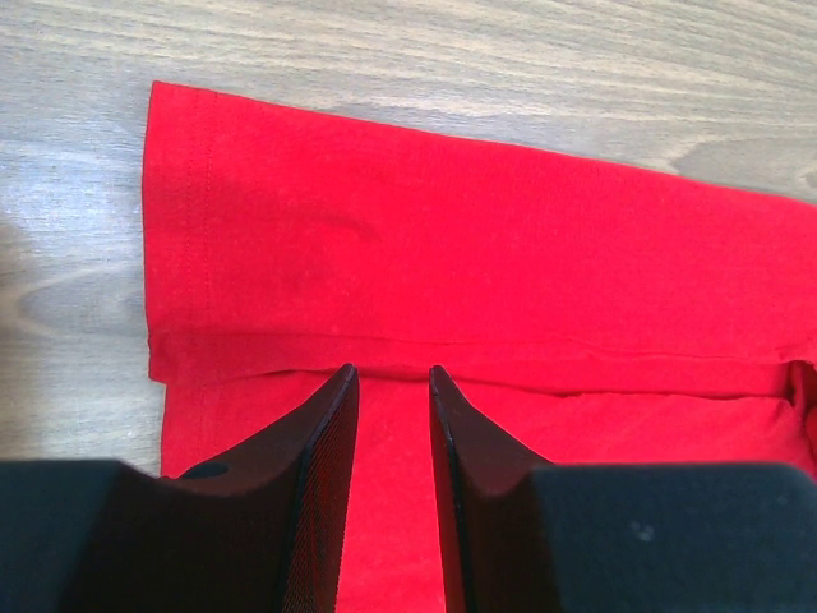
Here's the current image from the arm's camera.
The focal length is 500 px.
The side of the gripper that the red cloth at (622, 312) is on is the right.
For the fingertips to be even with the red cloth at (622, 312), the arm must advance 0.087 metres.
